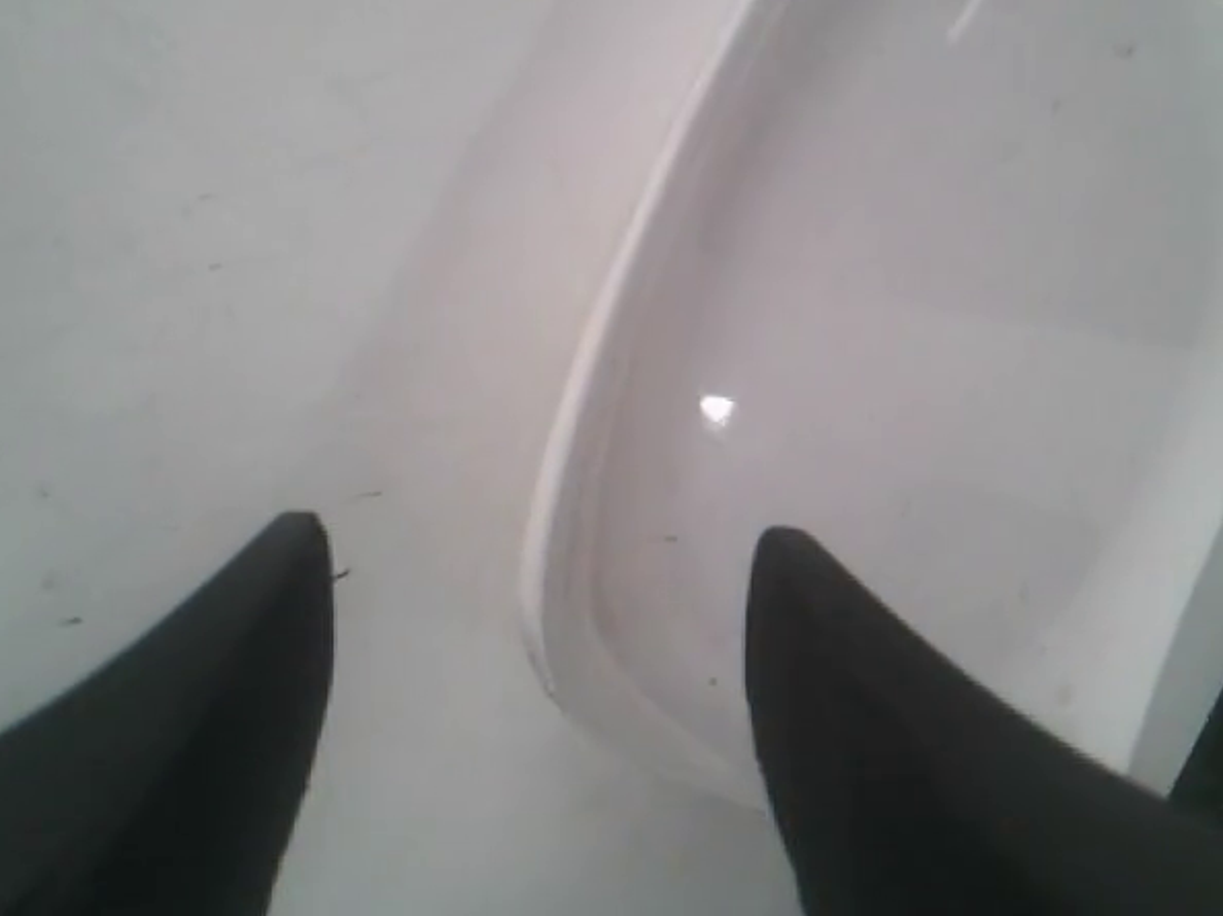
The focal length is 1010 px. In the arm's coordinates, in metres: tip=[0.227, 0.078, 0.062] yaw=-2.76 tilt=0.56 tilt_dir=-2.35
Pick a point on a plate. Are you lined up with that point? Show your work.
Plate: pixel (898, 340)
Spot straight below the gripper: (364, 505)
Offset right in the picture ≈ 0.136 m
Offset up in the picture ≈ 0.024 m
Picture right, in the arm's axes = (cos(yaw), sin(yaw)) = (cos(-2.76), sin(-2.76)) = (-0.928, -0.372)
Picture up, in the arm's axes = (-sin(yaw), cos(yaw)) = (0.372, -0.928)
Move = offset right × picture right + offset up × picture up = 0.136 × (-0.928, -0.372) + 0.024 × (0.372, -0.928) = (-0.117, -0.073) m
Target = tip + move = (0.227, 0.078) + (-0.117, -0.073) = (0.110, 0.005) m
Distance to move = √((-0.117)² + (-0.073)²) = 0.138 m
Lined up (within 0.02 m)? 0.138 ≥ 0.02, so no
